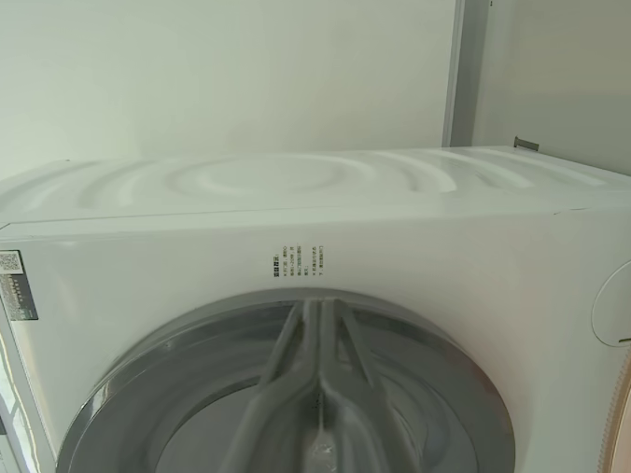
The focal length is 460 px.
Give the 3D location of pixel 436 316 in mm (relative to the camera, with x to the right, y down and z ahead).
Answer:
(120, 79, 450)

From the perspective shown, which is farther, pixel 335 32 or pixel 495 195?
pixel 335 32

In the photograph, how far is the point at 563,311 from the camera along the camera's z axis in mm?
465

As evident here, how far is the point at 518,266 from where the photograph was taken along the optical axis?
1.464 feet

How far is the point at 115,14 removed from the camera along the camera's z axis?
917 mm

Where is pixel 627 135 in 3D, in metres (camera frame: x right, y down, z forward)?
(0.403, -0.131, 0.596)

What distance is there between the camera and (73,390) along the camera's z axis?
43.9 centimetres

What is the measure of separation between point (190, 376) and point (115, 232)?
145 mm

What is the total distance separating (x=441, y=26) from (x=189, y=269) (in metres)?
0.784

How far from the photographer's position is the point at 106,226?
41.7cm

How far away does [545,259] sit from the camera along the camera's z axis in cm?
44.8

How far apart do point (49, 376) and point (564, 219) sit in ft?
1.674

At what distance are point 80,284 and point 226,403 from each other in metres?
0.174

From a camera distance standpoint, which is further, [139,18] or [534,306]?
[139,18]

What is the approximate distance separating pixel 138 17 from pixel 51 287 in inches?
26.84

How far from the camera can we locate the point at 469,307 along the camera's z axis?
0.452 metres

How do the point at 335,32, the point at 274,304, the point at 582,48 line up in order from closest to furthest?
the point at 274,304, the point at 582,48, the point at 335,32

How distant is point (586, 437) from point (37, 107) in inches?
42.69

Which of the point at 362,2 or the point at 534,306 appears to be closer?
the point at 534,306

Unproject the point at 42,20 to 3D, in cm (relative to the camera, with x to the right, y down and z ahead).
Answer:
(-49.4, -38.8, 91.2)

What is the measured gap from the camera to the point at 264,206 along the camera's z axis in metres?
0.470

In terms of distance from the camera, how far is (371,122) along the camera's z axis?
100.3 cm

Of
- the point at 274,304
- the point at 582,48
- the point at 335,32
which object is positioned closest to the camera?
the point at 274,304
